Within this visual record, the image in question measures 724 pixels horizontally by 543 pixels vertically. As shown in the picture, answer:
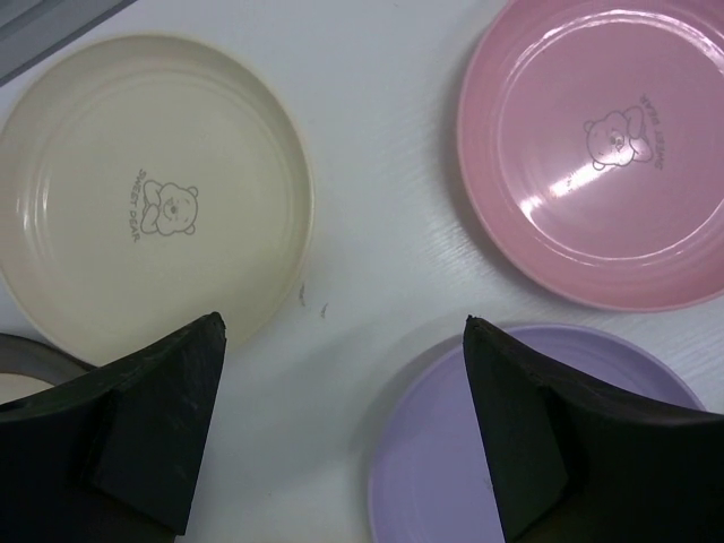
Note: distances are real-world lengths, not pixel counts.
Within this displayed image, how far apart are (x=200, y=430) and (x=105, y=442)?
0.048 metres

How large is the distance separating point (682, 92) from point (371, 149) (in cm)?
18.6

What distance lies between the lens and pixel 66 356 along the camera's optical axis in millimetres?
264

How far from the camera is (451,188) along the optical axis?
10.55 inches

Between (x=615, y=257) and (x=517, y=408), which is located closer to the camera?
(x=517, y=408)

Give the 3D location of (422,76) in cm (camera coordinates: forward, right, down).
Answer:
(26.8, 3.4, -11.9)

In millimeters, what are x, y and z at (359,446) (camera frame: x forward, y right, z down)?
(273, -4, 108)

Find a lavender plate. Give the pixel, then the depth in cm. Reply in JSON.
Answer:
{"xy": [436, 451], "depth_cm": 27.0}

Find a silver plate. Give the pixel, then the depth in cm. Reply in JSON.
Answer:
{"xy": [28, 360], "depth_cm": 26.3}

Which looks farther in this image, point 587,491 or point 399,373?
point 399,373

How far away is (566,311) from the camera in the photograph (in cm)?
26.5

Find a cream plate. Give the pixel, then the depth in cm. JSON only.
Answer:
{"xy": [152, 198], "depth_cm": 27.6}

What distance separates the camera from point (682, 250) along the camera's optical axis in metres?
0.257

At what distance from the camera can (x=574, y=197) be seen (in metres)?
0.261

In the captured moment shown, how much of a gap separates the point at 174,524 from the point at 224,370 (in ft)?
0.575

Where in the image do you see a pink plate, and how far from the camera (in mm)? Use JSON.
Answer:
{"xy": [600, 147], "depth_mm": 261}

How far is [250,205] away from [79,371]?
141 millimetres

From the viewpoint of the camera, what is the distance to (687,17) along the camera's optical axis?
0.256m

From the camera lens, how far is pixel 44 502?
65 millimetres

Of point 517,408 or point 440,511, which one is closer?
point 517,408

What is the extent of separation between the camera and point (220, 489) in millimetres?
279
